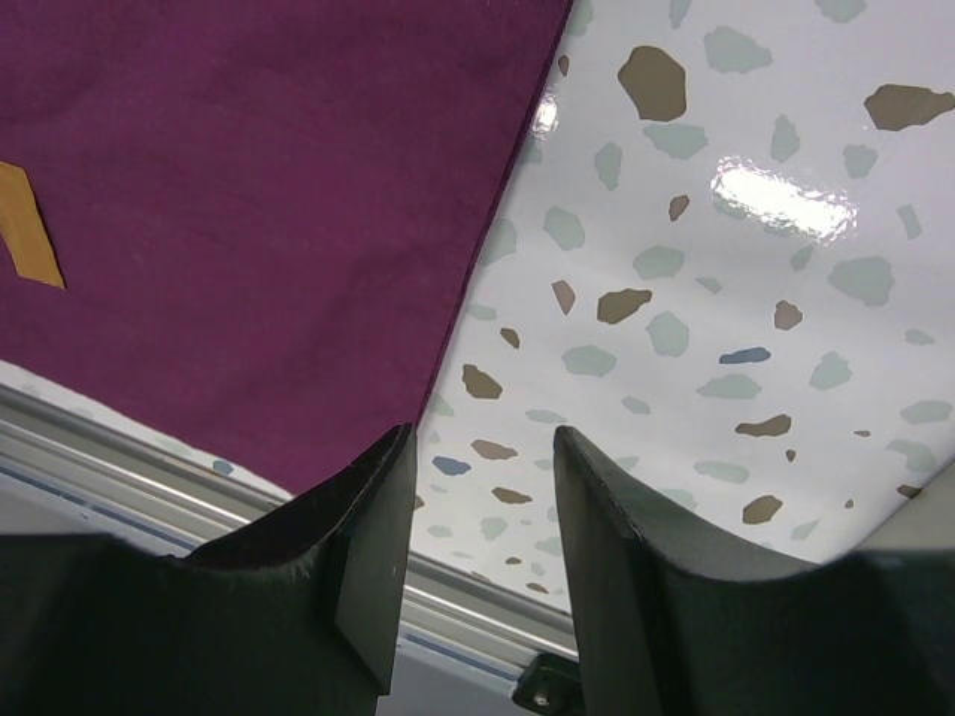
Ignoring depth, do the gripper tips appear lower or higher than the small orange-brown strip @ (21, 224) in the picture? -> In the picture, the gripper tips appear lower than the small orange-brown strip @ (21, 224).
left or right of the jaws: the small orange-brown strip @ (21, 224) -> I'm going with left.
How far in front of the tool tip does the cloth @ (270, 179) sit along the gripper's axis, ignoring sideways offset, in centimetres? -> Approx. 9.7 centimetres.
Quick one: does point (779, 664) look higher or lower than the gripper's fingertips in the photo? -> In the photo, point (779, 664) appears lower than the gripper's fingertips.
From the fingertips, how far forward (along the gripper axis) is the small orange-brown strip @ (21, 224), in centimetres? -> 12.5 centimetres forward.
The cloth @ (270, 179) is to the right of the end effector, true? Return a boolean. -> false
